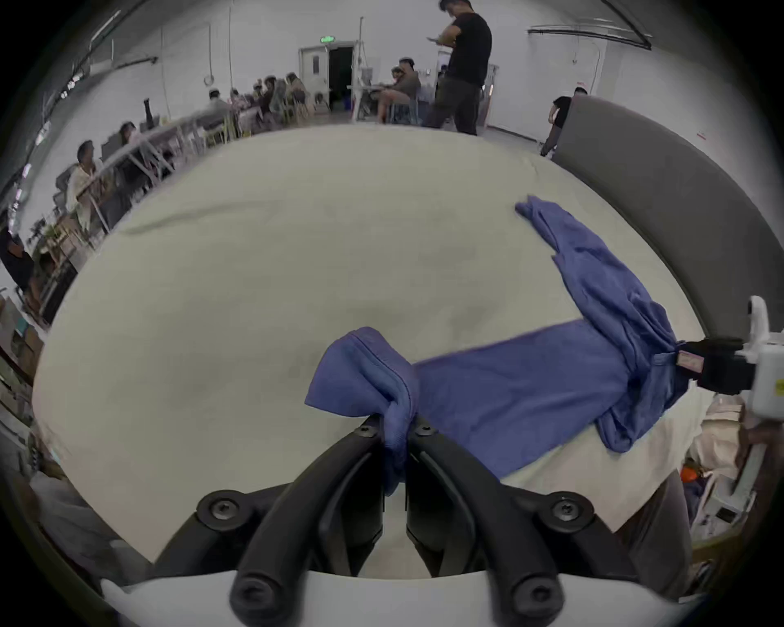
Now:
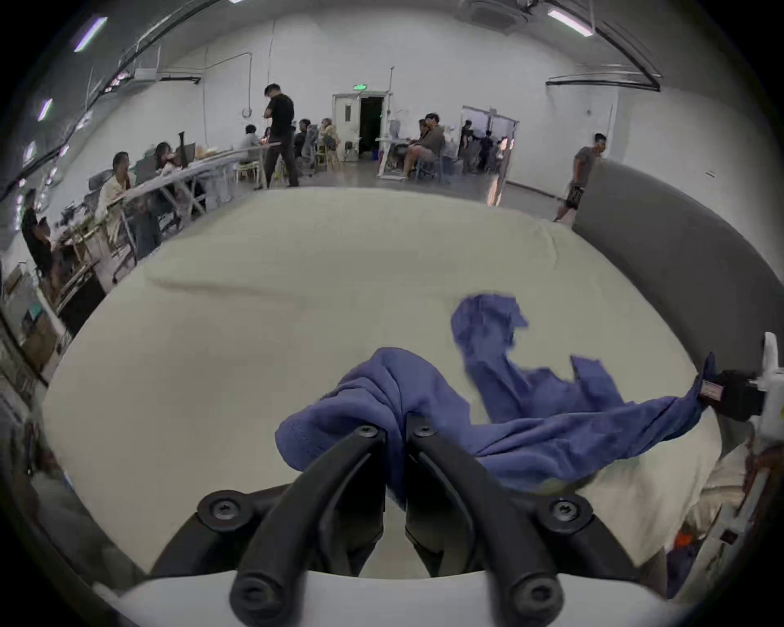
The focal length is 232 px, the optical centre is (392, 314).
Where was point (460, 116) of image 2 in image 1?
[436, 62]
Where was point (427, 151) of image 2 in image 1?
[402, 95]
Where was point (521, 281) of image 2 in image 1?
[503, 188]
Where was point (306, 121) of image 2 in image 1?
[272, 79]
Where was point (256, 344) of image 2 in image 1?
[227, 250]
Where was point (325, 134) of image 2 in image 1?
[293, 87]
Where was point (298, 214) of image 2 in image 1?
[269, 150]
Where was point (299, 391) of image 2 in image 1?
[272, 279]
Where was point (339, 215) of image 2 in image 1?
[311, 145]
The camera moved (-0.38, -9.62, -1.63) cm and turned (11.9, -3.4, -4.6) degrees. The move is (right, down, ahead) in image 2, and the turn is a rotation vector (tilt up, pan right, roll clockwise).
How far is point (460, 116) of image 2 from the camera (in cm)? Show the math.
Same point in image 1: (436, 62)
Lens distortion: too large to triangulate
Estimated depth ≈ 467.5 cm
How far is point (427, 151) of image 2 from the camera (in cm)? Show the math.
Same point in image 1: (402, 95)
Lens distortion: too large to triangulate
Estimated depth ≈ 321.5 cm
